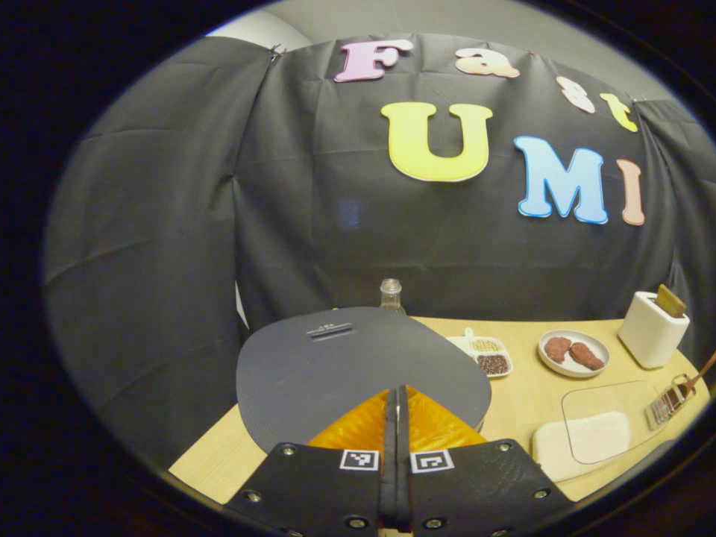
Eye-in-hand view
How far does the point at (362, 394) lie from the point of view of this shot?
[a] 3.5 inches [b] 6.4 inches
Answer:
b
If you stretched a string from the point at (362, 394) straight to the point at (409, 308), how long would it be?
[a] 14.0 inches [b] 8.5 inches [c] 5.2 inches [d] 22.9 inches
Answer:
d
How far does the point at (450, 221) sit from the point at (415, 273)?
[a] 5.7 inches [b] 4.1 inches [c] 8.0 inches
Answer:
c
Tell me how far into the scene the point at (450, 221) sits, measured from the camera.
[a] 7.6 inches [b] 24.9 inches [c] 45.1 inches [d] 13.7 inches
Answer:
b
